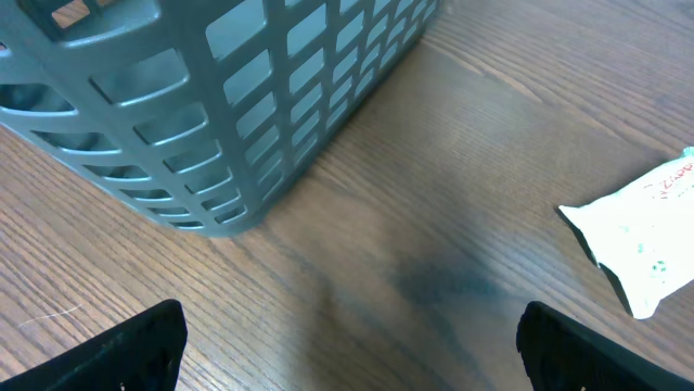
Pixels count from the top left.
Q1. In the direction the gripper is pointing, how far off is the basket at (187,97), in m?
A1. 0.040 m

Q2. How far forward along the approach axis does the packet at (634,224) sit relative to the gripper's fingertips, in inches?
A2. 5.7 in

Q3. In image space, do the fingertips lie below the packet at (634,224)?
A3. yes

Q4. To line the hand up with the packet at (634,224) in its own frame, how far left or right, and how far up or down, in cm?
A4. right 20.4 cm, then down 5.5 cm

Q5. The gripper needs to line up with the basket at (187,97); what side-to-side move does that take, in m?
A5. left 0.049 m

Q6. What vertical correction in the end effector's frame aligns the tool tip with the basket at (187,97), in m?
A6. up 0.052 m

